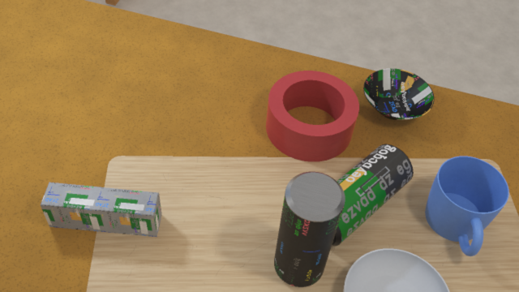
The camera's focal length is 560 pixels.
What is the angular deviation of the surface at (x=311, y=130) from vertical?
about 90 deg
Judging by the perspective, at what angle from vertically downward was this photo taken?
about 40 deg
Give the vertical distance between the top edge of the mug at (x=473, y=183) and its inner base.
about 6 cm
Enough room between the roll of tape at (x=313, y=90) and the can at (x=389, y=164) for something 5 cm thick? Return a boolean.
false
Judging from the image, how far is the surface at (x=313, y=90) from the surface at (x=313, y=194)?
about 26 cm
